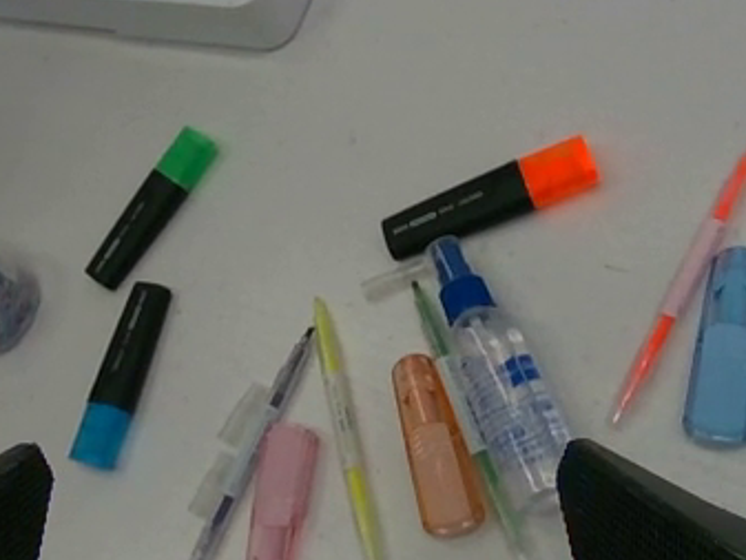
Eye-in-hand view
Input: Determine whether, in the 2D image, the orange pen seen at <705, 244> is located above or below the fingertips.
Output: Above.
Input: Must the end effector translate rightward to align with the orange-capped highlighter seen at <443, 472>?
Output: Yes.
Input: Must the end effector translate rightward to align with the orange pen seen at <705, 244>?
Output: Yes.
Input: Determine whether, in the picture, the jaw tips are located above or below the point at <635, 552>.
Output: Above.
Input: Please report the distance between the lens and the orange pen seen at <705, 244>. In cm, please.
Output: 37.6
